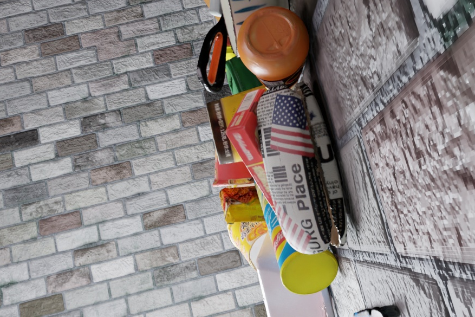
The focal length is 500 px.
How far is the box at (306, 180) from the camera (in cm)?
47.2
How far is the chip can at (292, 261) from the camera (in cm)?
68.5
